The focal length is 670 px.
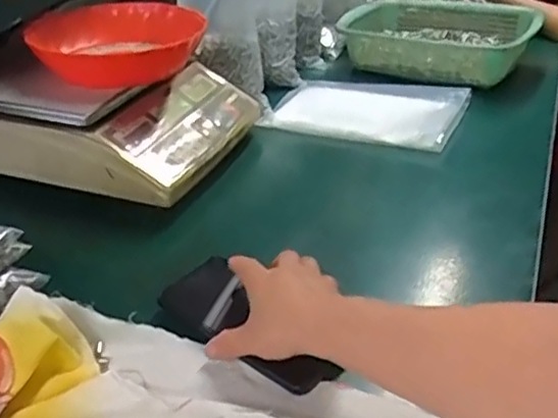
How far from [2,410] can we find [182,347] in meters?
0.145

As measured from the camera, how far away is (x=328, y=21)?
1.178 meters

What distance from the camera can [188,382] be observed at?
507 millimetres

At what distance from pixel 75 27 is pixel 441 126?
476 mm

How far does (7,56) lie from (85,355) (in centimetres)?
42.4

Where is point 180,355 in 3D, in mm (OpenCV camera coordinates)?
(-79, 118, 533)

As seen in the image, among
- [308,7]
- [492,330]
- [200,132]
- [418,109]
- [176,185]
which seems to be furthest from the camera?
[308,7]

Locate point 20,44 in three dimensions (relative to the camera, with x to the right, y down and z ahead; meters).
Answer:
(-0.303, -0.194, 0.773)

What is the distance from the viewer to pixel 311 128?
35.49 inches

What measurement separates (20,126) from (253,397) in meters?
0.413

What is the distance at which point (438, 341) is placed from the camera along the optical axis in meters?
0.369

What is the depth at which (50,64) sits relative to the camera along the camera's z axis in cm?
75.0

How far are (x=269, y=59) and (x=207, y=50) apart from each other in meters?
0.138

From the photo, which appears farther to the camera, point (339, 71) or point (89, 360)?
point (339, 71)

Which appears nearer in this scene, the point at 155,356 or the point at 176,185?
the point at 155,356

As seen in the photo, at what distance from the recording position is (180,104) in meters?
0.808

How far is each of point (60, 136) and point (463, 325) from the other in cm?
49.5

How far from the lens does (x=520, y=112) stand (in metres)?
0.968

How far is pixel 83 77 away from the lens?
758 mm

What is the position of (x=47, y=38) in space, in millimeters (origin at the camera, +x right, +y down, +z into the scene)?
(-278, -205, 791)

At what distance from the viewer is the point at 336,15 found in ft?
3.832

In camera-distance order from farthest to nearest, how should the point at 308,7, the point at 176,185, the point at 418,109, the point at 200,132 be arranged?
the point at 308,7 > the point at 418,109 > the point at 200,132 > the point at 176,185

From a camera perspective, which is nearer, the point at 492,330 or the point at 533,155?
the point at 492,330
